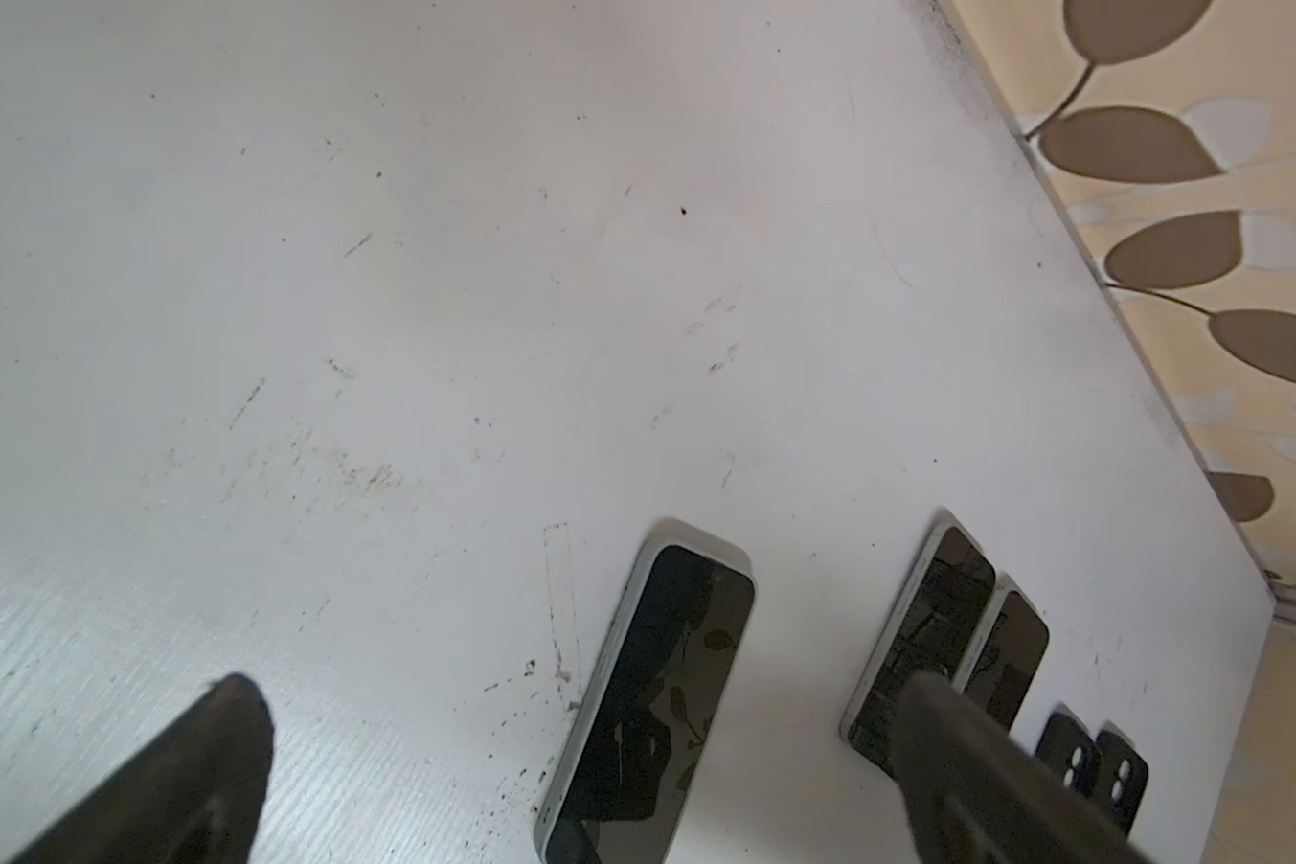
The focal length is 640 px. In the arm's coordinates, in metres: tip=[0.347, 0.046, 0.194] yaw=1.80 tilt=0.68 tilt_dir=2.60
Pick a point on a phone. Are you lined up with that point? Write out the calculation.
Phone: pixel (616, 797)
Going straight down, the gripper lands at: (350, 488)
Error right in the picture ≈ 0.119 m
Error up in the picture ≈ -0.149 m
Picture right, in the arm's axes = (cos(yaw), sin(yaw)) = (cos(1.80), sin(1.80)) = (-0.227, 0.974)
Picture up, in the arm's axes = (-sin(yaw), cos(yaw)) = (-0.974, -0.227)
Move = error right × picture right + error up × picture up = 0.119 × (-0.227, 0.974) + (-0.149) × (-0.974, -0.227) = (0.118, 0.150) m
New position = tip + move = (0.347, 0.046) + (0.118, 0.150) = (0.465, 0.196) m
Length of the move = √(0.118² + 0.150²) = 0.191 m
Lined up (within 0.02 m)? 0.191 ≥ 0.02, so no
